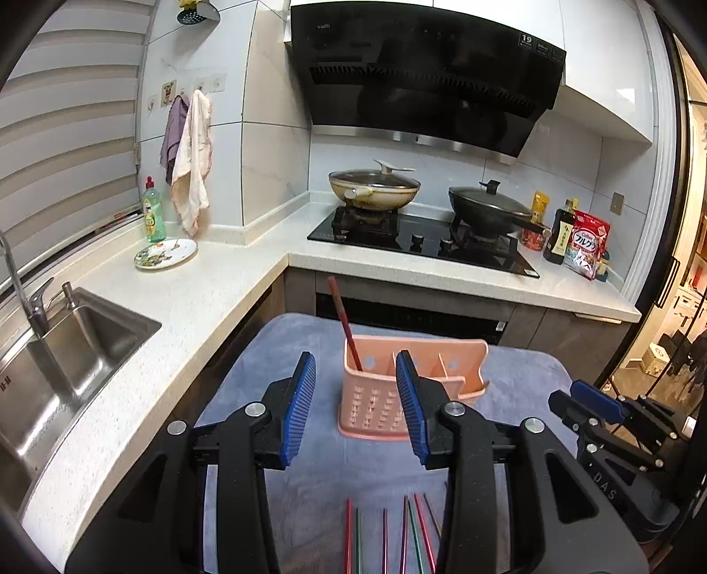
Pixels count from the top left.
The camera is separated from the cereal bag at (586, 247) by 79.8 centimeters.
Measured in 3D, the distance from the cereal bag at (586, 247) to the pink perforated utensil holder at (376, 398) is 108.2 centimeters.
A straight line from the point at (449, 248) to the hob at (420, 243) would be 9.2 centimeters long.
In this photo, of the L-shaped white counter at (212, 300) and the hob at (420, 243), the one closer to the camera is the L-shaped white counter.
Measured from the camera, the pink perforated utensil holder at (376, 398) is 29.7 centimeters away.
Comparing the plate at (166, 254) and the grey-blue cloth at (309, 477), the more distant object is the plate.
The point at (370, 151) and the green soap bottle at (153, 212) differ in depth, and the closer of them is the green soap bottle at (153, 212).
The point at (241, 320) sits 53.2 centimeters from the camera.
